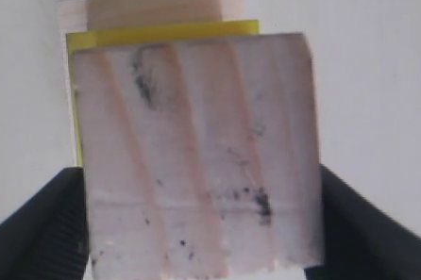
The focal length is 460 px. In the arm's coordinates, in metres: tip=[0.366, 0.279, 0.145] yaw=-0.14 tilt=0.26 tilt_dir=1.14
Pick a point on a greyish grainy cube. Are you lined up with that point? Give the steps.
Greyish grainy cube: at (198, 159)
Where the gripper would land: (194, 201)
Error right in the image ≈ -0.001 m
Error up in the image ≈ 0.016 m
Image right, in the arm's axes = (cos(yaw), sin(yaw)) = (cos(-0.14), sin(-0.14)) = (0.990, -0.140)
Image up, in the arm's axes = (-sin(yaw), cos(yaw)) = (0.140, 0.990)
Move = error right · image right + error up · image up = -0.001 · (0.990, -0.140) + 0.016 · (0.140, 0.990) = (0.001, 0.016) m
New position = tip + move = (0.366, 0.279) + (0.001, 0.016) = (0.367, 0.295) m
Length of the move = √(0.001² + 0.016²) = 0.016 m
Lined up (within 0.02 m)? 0.016 < 0.02, so yes
